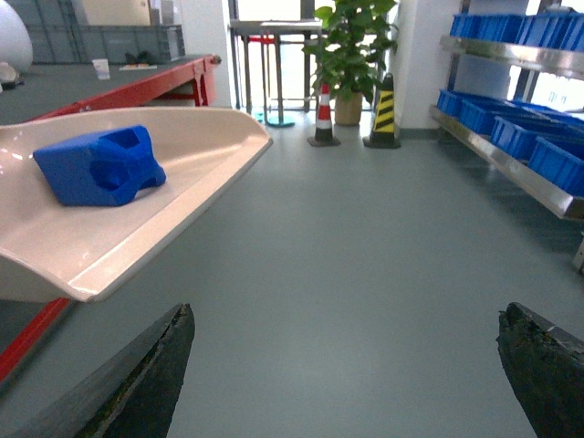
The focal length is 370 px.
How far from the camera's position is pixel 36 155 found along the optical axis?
0.266 meters

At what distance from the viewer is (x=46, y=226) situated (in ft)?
0.825

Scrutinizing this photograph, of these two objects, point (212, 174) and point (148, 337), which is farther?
point (212, 174)

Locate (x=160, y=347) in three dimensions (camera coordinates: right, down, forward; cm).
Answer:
(-3.0, 2.6, 7.9)

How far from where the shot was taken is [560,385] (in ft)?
0.240

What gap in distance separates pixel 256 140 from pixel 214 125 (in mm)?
41

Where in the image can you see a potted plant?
(351, 55)

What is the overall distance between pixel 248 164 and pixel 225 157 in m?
0.029

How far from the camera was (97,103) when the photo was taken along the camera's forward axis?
1484mm

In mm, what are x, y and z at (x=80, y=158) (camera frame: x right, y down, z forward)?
(-151, -48, 250)

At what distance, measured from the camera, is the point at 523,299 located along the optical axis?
1.608m

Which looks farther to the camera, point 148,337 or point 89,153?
point 89,153

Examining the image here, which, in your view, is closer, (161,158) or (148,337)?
(148,337)

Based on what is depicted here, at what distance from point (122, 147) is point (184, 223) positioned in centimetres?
8.9

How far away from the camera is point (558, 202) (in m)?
1.764

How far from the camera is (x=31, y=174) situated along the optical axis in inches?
10.75

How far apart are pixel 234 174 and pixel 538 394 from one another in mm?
236

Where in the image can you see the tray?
(183, 192)

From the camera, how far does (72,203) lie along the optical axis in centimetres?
27.1
